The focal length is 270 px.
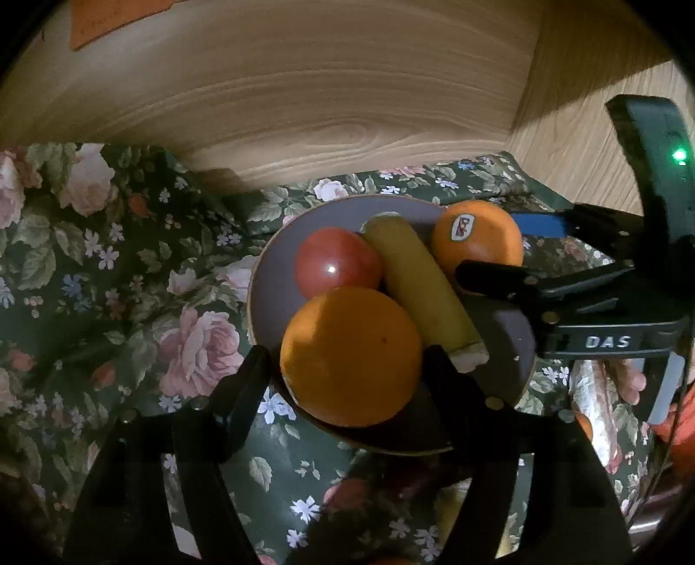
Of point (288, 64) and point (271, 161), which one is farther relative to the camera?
point (271, 161)

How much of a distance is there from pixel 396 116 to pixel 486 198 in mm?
142

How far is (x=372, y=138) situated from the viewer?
0.827 ft

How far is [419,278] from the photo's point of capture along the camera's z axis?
143 mm

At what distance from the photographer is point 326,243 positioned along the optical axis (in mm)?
136

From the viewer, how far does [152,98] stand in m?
0.124

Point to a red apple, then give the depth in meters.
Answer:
(338, 263), 0.132 meters

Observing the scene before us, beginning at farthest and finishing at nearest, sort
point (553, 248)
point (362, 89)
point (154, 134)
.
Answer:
point (553, 248) > point (362, 89) > point (154, 134)

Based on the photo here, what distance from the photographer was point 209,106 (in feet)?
0.513

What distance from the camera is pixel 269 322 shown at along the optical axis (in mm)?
142

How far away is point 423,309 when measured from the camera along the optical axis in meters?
0.135

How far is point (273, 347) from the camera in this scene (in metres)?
0.133

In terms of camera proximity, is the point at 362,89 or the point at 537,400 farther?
the point at 362,89

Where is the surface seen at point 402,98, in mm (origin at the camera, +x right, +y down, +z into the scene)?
(57, -188, 225)

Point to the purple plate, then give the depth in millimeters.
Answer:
[278, 257], 171 millimeters

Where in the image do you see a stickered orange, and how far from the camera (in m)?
(478, 241), 0.144 m

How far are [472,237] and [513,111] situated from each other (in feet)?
1.052

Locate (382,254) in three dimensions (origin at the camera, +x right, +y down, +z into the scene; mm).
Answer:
(21, -16, 159)

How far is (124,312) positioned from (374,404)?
0.561 feet

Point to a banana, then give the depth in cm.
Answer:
[419, 289], 14.0 cm

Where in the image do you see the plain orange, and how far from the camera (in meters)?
(351,357), 0.093 meters
